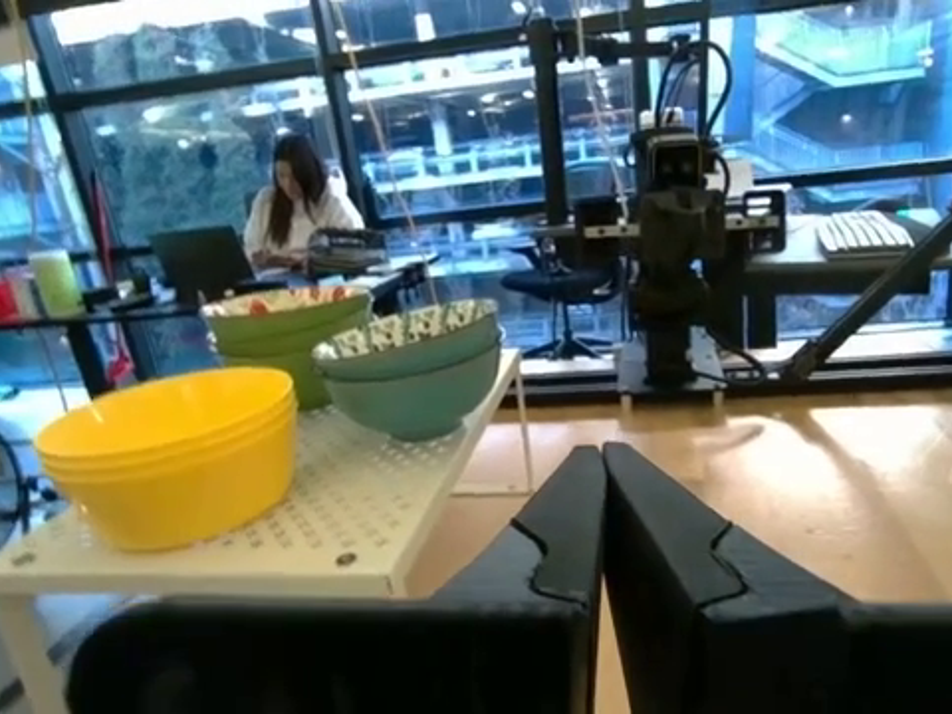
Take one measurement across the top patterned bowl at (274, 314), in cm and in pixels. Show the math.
Physical span ≈ 10.8 cm
Opposite edges: (210, 329), (366, 291)
Apparent span = √((366 - 210)² + (329 - 291)²) = 161 px
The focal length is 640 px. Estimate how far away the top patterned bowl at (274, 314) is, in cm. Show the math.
Depth = focal length · physical span / apparent span = 640 · 10.8 / 161 = 42.9 cm
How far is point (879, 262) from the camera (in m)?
1.042
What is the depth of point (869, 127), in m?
2.921
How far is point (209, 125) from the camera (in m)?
3.169
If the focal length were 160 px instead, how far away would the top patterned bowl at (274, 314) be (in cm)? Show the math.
Depth = focal length · physical span / apparent span = 160 · 10.8 / 161 = 10.7 cm
